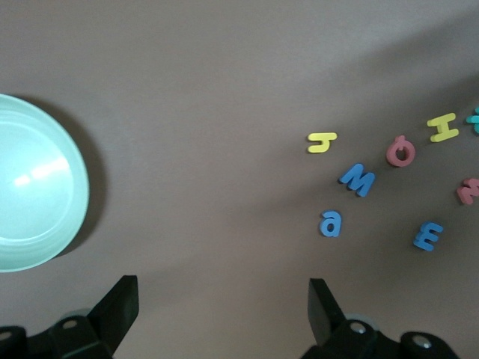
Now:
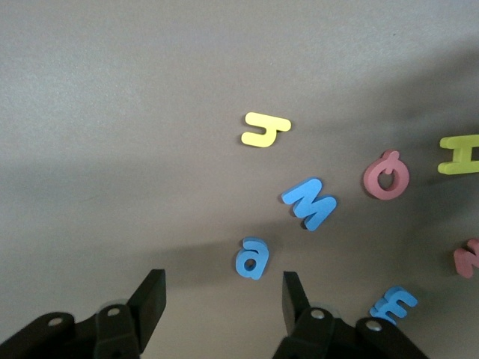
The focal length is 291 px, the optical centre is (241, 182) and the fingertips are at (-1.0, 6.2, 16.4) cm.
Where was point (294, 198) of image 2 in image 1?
[348, 179]
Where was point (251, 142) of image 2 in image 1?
[315, 151]
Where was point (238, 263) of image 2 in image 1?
[322, 228]
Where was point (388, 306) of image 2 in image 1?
[425, 235]
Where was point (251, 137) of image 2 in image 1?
[314, 148]
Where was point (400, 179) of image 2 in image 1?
[409, 151]
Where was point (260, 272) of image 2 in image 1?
[337, 231]
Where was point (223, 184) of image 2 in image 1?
[303, 180]
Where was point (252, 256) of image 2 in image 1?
[331, 221]
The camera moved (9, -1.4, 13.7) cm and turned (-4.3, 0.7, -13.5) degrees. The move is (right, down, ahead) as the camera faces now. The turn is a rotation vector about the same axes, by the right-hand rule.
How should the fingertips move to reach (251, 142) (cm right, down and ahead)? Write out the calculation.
In image 1: (315, 151)
Lens distortion: small
Corrected for the turn = (315, 151) rotated by (4.3, -0.7, 13.5) degrees = (320, 147)
Shift in x = 320 - 251 = 69 px
Pixels from centre = 320 - 241 = 79 px
Depth = (focal length * move right - pixels from centre * move ahead) / shift = (291 * 9 - 79 * 13.7) / 69 = (2619 - 1082.3) / 69 = 1536.7 / 69 = 22.3 cm
Right of the camera = (x - centre x) * depth / focal length = (251 - 241) * 22.3 / 291 = 0.8 cm
Down from the camera = (y - centre y) * depth / focal length = (142 - 182) * 22.3 / 291 = -3.1 cm
From the fingertips = (right, down, depth) - fingertips = (0.8, -3.1, 22.3) - (-1.0, 6.2, 16.4) = (1.8, -9.3, 5.9) cm
Would closing now pinch that exact spot? no
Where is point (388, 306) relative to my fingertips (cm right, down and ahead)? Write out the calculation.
In image 1: (425, 235)
Lens distortion: small
Corrected for the turn = (425, 235) rotated by (4.3, -0.7, 13.5) degrees = (403, 253)
Shift in y = 253 - 306 = -53 px
Pixels from centre = 253 - 182 = 71 px
Depth = (focal length * move down - pixels from centre * move ahead) / shift = (291 * (-1.4) - 71 * 13.7) / (-53) = (-407.4 - 972.7) / (-53) = -1380.1 / (-53) = 26.0 cm
Right of the camera ~ 13.3 cm
Down from the camera ~ 11.2 cm
From the fingertips = (right, down, depth) - fingertips = (13.3, 11.2, 26.0) - (-1.0, 6.2, 16.4) = (14.3, 5.0, 9.6) cm
Would closing now pinch that exact spot? no
